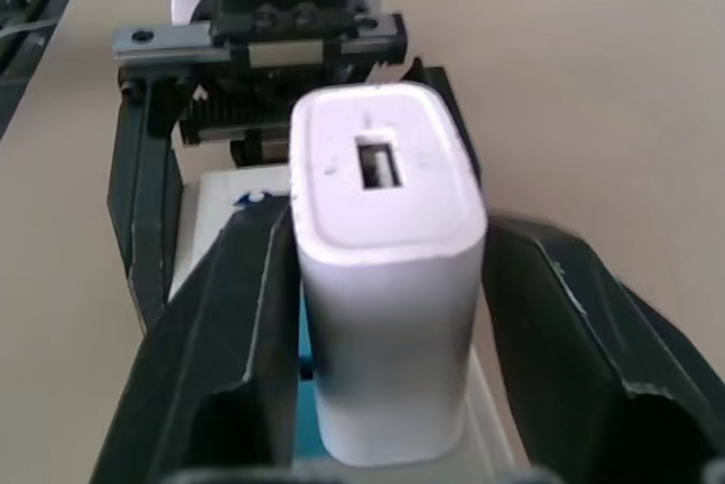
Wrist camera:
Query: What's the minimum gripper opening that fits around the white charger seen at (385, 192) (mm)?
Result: 23mm
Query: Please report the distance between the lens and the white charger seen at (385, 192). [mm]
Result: 83mm
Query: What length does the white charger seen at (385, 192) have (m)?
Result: 0.060m
